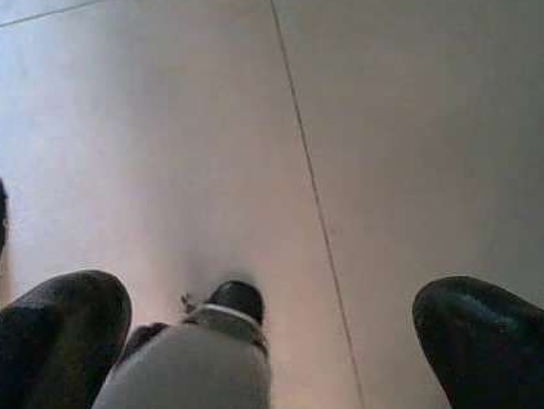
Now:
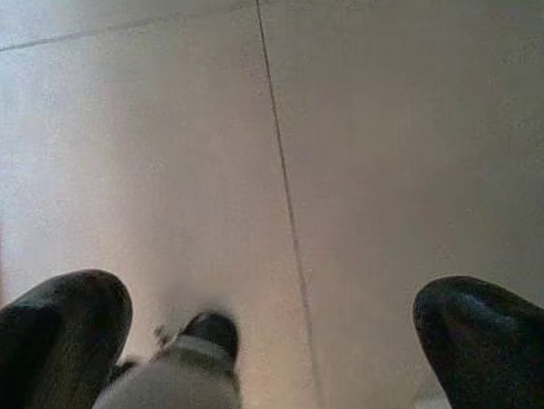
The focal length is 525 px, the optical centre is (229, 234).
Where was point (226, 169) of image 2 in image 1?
[242, 127]
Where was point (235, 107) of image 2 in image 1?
[248, 65]
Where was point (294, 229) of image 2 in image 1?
[314, 181]
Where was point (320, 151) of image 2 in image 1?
[335, 103]
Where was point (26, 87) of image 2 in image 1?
[38, 58]
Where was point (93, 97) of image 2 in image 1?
[106, 64]
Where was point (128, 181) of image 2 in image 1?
[145, 145]
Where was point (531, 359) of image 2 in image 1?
on the gripper
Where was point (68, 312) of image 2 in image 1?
on the gripper
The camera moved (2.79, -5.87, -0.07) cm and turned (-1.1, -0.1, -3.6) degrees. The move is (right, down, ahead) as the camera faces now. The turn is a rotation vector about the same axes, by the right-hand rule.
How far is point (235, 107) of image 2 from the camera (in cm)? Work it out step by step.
In image 1: (248, 65)
Lens distortion: small
Corrected for the turn = (248, 65) rotated by (1.1, 0.1, 3.6) degrees = (260, 55)
Shift in y = 55 - 107 = -52 px
Pixels from centre = 55 - 234 = -179 px
Depth = (focal length * move down - pixels from centre * move ahead) / shift = (525 * (-5.87) - (-179) * (-0.07)) / (-52) = (-3081.75 - 12.53) / (-52) = -3094.28 / (-52) = 59.5 cm
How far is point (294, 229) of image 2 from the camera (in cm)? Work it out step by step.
In image 1: (314, 181)
Lens distortion: small
Corrected for the turn = (314, 181) rotated by (1.1, 0.1, 3.6) degrees = (319, 176)
Shift in y = 176 - 229 = -53 px
Pixels from centre = 176 - 234 = -58 px
Depth = (focal length * move down - pixels from centre * move ahead) / shift = (525 * (-5.87) - (-58) * (-0.07)) / (-53) = (-3081.75 - 4.06) / (-53) = -3085.81 / (-53) = 58.2 cm
